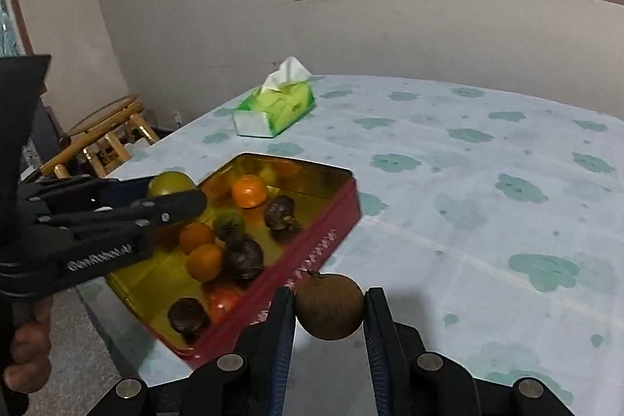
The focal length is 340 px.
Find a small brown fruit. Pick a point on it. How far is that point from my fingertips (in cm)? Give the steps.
Where the fingertips would meet: pixel (330, 305), depth ≈ 12.9 cm
Small brown fruit: pixel (329, 306), depth ≈ 11.0 cm
Forward = object depth − fingertip depth = 11.0 − 12.9 = -1.9 cm
Right of the fingertips ≈ -0.1 cm
Down from the fingertips ≈ -0.5 cm
Distance = √(forward² + right² + down²) = √((-1.9)² + (-0.1)² + (-0.5)²) = 2.0 cm
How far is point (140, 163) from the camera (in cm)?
61.3
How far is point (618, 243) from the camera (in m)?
0.25
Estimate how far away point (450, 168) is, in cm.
40.0
